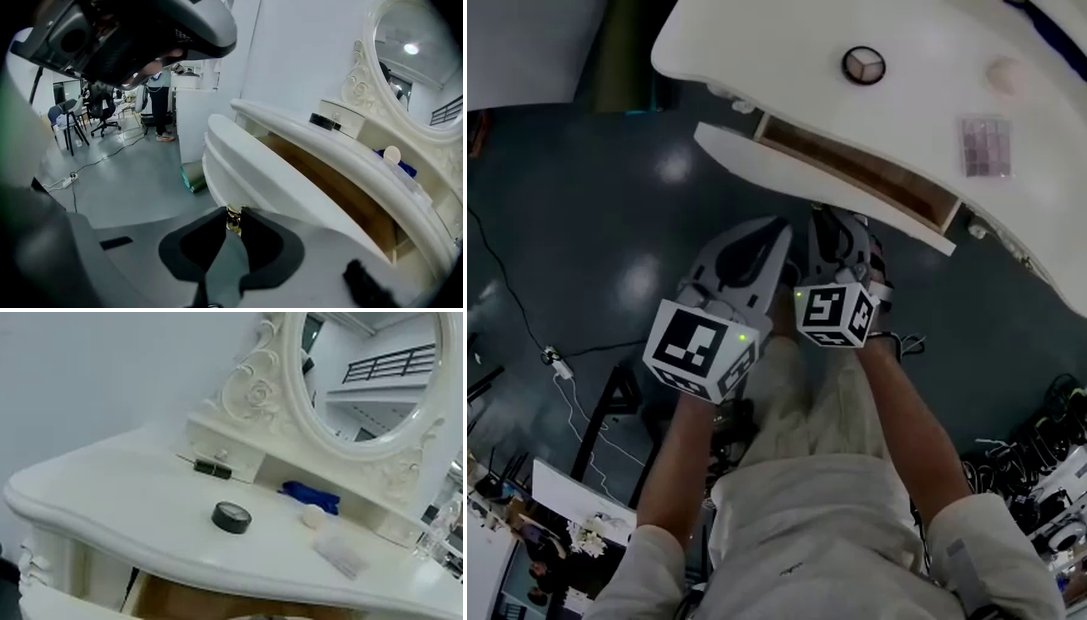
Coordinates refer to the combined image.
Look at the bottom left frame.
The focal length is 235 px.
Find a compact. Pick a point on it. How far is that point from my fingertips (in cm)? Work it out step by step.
Where the fingertips would meet: pixel (281, 609), depth ≈ 11.0 cm
Compact: pixel (233, 515), depth ≈ 28.6 cm
Forward = object depth − fingertip depth = 28.6 − 11.0 = 17.6 cm
Right of the fingertips ≈ -4.7 cm
Down from the fingertips ≈ -3.5 cm
Distance = √(forward² + right² + down²) = √(17.6² + (-4.7)² + (-3.5)²) = 18.5 cm
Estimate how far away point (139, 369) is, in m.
0.51
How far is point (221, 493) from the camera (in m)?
0.39
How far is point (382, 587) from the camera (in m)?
0.33
